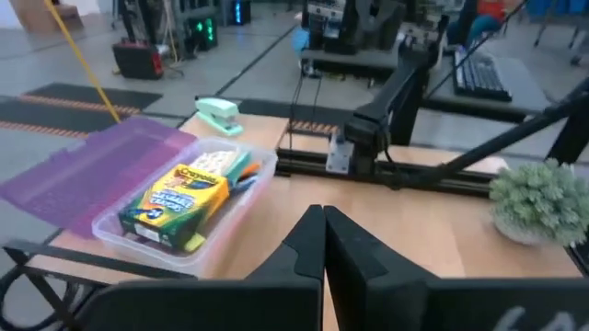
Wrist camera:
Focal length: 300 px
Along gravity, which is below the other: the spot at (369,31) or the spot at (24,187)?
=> the spot at (24,187)
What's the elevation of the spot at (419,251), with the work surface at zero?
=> 0.0 inches
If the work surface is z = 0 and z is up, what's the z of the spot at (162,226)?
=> 7.9 inches
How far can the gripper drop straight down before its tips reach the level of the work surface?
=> 13.4 inches
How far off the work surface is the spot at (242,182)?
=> 6.2 inches
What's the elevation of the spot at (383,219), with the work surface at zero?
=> 0.0 inches
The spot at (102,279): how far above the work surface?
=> 5.8 inches
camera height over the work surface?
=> 16.6 inches
